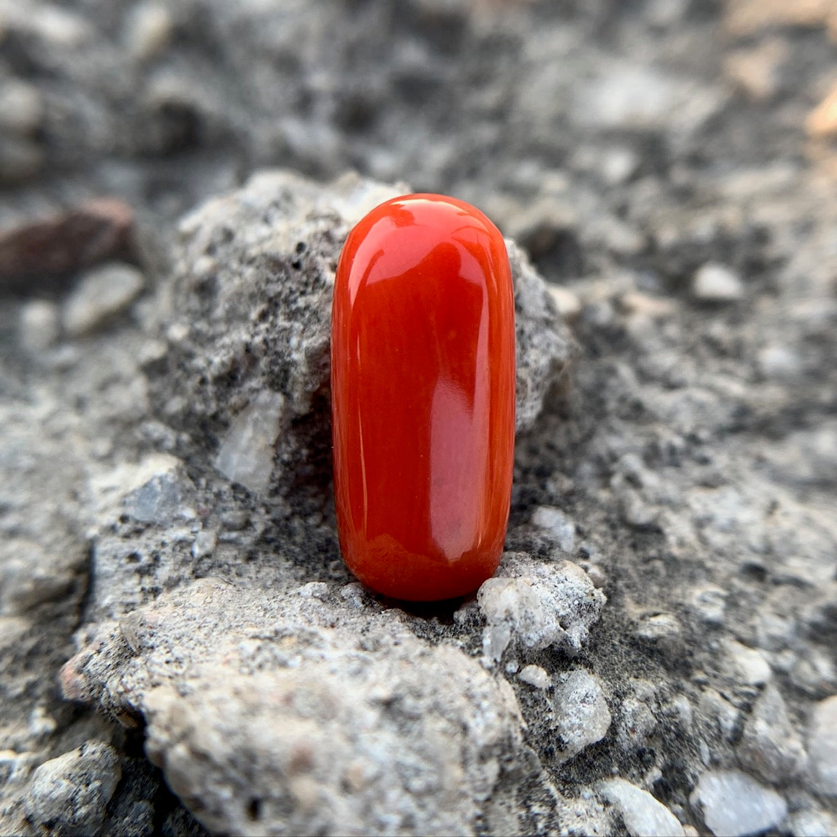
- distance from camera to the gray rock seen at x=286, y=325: 5.2cm
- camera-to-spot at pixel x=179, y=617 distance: 4.7cm
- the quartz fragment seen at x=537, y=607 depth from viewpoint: 4.7cm
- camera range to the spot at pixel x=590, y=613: 4.8cm
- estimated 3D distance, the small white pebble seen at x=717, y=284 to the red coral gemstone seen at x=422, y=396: 2.4cm
